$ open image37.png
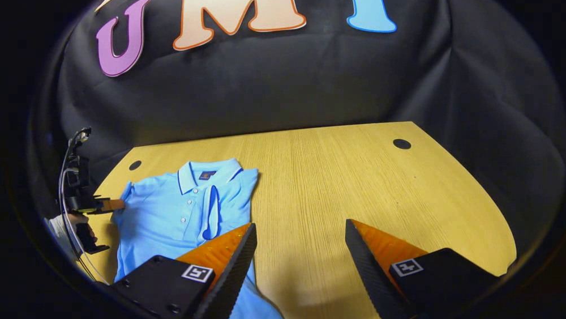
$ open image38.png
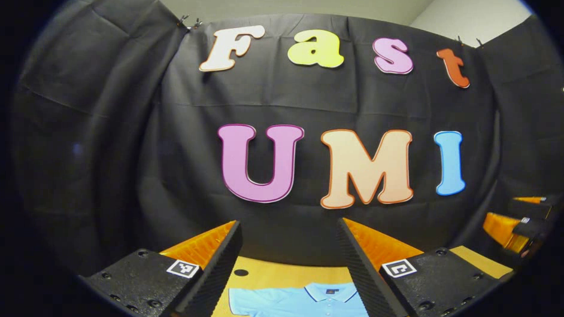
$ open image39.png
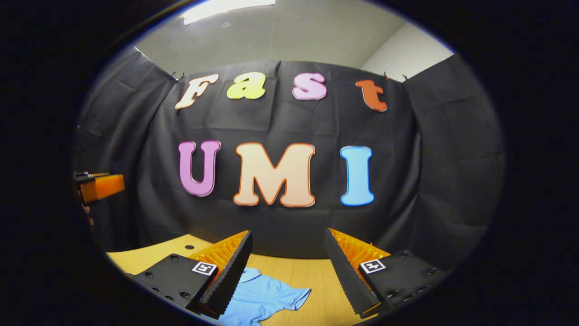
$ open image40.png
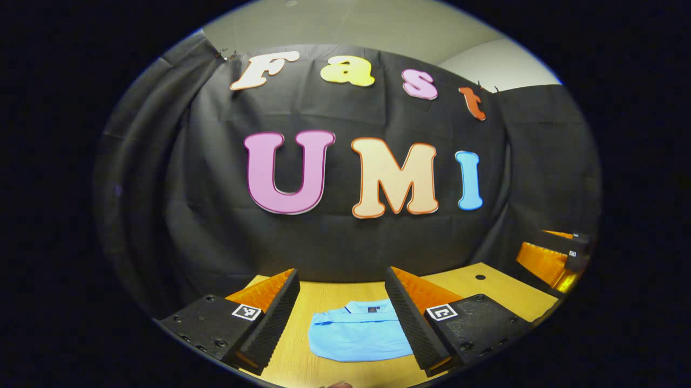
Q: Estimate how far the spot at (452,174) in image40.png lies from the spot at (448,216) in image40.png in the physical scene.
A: approx. 178 mm
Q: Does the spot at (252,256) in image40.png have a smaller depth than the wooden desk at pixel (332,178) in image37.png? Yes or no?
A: no
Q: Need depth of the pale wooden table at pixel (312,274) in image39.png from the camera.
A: approx. 398 mm
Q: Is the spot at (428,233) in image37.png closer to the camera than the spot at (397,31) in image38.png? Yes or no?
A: yes
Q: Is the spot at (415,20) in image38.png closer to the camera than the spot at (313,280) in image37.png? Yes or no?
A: no
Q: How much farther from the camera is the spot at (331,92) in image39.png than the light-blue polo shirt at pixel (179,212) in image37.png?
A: 311 mm
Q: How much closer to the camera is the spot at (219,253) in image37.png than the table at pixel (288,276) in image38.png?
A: 443 mm
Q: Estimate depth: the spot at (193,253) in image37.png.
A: approx. 92 mm
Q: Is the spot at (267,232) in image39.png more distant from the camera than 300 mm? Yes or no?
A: yes
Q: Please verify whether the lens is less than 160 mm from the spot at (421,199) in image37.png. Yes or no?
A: no
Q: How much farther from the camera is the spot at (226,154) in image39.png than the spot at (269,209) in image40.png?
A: 93 mm
